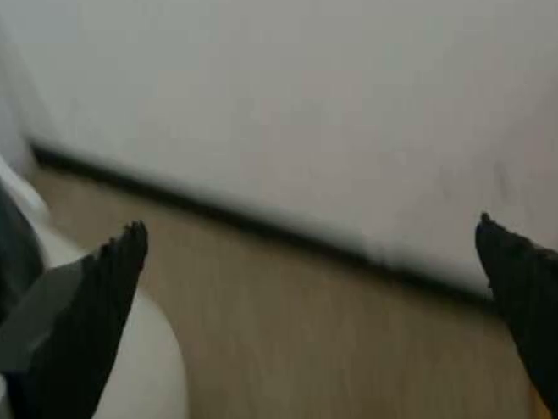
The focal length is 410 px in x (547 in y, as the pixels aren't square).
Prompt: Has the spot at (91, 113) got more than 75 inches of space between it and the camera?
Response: no

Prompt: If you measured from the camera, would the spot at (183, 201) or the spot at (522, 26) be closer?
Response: the spot at (522, 26)

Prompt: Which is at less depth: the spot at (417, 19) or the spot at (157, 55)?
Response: the spot at (417, 19)

